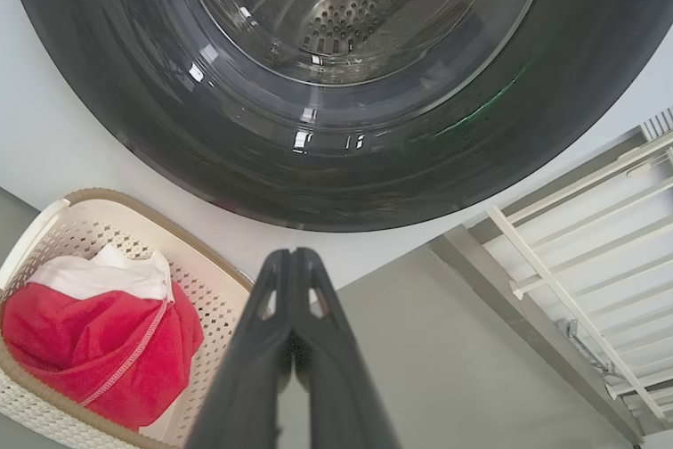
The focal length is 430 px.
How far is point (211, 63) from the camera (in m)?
0.39
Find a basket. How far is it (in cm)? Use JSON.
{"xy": [25, 405], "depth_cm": 31.6}
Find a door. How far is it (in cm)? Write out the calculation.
Position in the image: (122, 76)
Endpoints: (50, 56), (650, 56)
Apparent size = 650 - 50 = 600 px
Physical size ≈ 46.2 cm
Distance from the camera = focal length · physical size / apparent size = 430 · 46.2 / 600 = 33.1 cm
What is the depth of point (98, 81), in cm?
36.1
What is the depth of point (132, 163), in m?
0.45
